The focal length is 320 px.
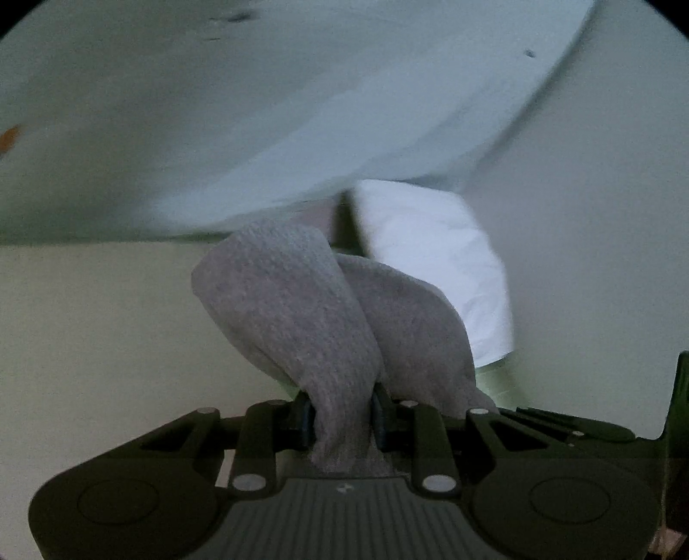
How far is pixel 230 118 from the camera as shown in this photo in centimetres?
30.2

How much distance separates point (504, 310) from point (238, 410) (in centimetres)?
43.1

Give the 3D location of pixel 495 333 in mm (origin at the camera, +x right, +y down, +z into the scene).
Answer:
(248, 39, 476)

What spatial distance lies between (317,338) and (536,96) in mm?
623

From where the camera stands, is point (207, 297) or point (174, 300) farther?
point (174, 300)

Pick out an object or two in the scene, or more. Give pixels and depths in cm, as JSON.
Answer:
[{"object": "green grid mat", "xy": [502, 384], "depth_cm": 50.4}, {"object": "folded white cloth", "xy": [435, 267], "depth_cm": 47.5}, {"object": "grey knitted cloth", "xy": [297, 310], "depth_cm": 11.5}, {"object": "plain wall", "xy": [603, 215], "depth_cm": 35.9}]

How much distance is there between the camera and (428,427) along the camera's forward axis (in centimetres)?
8.3

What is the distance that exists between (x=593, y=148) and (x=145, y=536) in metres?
0.623

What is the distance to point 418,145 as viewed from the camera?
0.453 m

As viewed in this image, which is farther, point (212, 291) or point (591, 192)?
point (591, 192)

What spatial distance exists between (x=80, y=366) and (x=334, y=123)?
1.352 ft

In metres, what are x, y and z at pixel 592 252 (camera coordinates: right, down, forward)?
(0.395, -0.091, 0.385)

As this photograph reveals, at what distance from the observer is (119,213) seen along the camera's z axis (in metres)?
0.335

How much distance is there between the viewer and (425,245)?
480 mm

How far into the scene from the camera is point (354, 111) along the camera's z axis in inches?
14.15

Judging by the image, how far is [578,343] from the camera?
0.416m

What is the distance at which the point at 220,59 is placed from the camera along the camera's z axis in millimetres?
226

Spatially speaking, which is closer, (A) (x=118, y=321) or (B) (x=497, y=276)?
(A) (x=118, y=321)
